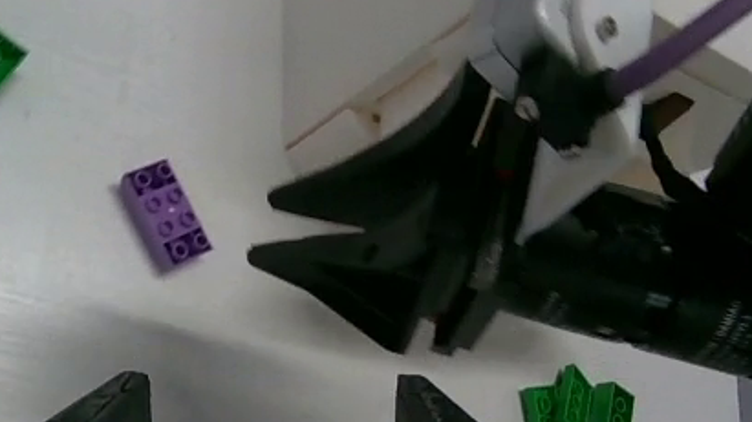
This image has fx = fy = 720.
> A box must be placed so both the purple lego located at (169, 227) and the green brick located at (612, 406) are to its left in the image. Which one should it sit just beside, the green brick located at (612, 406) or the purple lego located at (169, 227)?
the green brick
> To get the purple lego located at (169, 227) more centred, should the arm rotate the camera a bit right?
no
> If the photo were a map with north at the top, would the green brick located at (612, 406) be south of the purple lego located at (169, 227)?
yes
